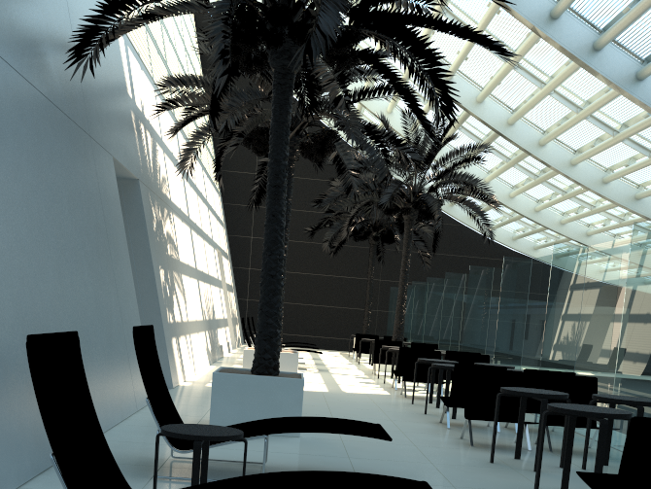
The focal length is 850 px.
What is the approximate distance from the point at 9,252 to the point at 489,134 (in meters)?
20.3

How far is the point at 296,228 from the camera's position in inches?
1362

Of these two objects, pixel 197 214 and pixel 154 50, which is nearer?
pixel 154 50

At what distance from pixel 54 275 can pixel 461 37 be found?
526cm

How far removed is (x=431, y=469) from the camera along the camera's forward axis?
7723 mm

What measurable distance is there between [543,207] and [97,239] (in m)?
20.1

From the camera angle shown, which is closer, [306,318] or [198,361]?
[198,361]

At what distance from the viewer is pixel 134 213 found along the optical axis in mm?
13627

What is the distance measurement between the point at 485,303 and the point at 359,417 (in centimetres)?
708

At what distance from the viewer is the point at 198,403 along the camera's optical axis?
457 inches

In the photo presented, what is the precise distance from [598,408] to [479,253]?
28.3 metres

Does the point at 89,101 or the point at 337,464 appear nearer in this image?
the point at 337,464

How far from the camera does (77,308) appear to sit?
826cm

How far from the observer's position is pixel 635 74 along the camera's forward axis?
1623cm

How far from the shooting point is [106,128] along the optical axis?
11639mm

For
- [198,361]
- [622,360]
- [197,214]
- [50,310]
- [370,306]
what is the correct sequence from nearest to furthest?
1. [50,310]
2. [622,360]
3. [198,361]
4. [197,214]
5. [370,306]

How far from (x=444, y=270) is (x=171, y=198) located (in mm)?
18972

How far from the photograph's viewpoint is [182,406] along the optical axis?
1111 cm

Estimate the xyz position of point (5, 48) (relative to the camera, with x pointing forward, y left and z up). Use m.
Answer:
(7.58, 2.65, 1.58)

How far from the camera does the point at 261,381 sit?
30.0 feet

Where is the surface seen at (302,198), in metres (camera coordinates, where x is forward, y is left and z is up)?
(34.70, 0.90, 1.73)

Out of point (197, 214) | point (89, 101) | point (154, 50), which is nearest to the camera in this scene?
point (89, 101)

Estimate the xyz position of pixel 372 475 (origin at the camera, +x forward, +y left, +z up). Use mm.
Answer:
(4682, -267, -1303)
